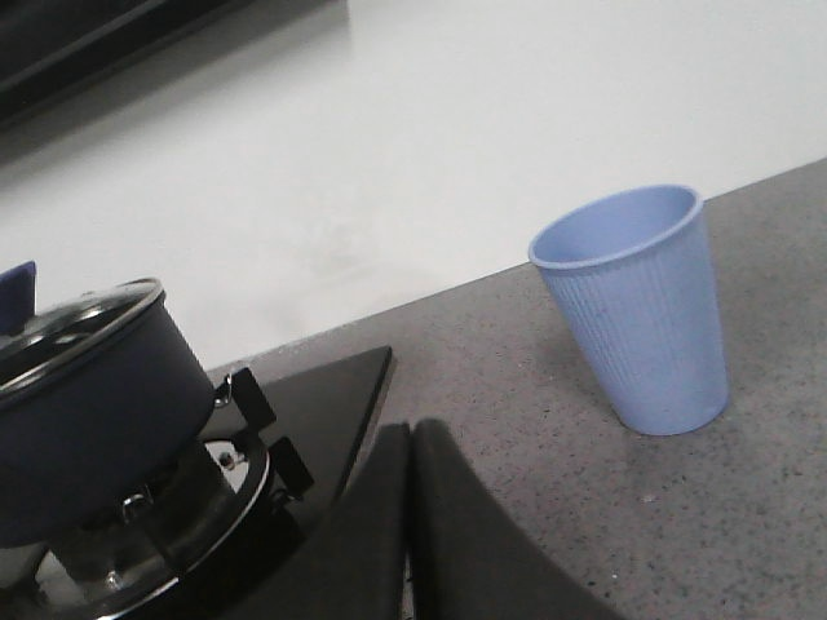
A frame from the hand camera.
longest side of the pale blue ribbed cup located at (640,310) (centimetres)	12.4
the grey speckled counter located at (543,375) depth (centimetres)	41.9
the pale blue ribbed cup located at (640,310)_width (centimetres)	6.8
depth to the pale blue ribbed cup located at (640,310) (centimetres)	28.1
